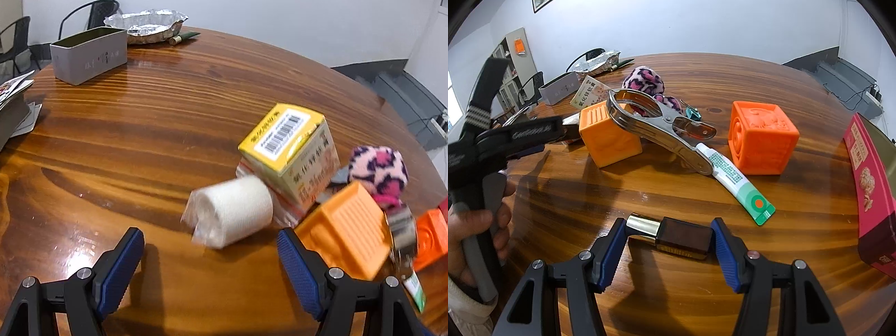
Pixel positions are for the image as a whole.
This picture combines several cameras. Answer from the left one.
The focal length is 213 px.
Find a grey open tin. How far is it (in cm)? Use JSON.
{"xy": [90, 56], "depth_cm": 22.4}
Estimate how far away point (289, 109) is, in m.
0.12
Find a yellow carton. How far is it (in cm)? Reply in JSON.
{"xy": [293, 145], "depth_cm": 10.8}
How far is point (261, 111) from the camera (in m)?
0.26
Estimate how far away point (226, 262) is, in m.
0.13
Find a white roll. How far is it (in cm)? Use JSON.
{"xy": [235, 215], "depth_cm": 11.3}
